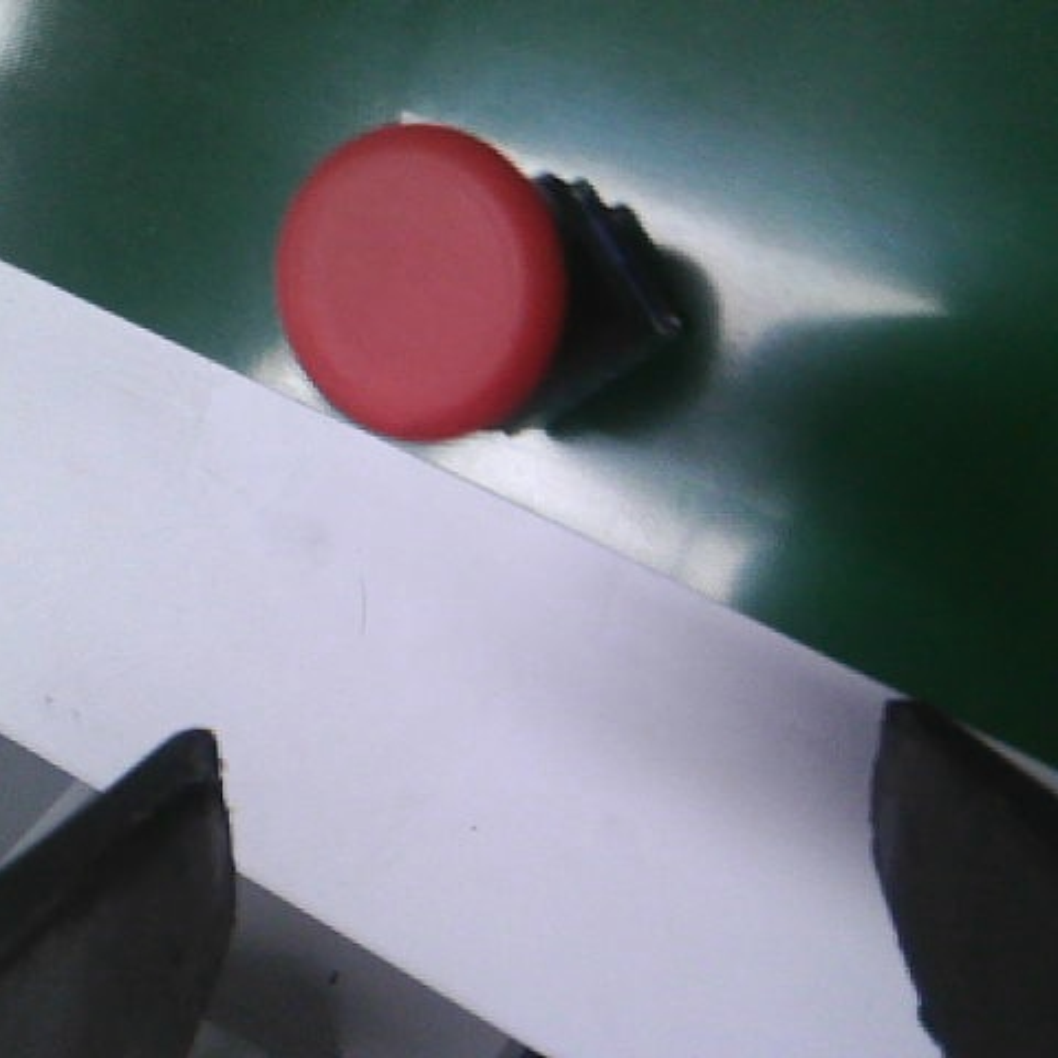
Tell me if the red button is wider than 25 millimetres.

yes

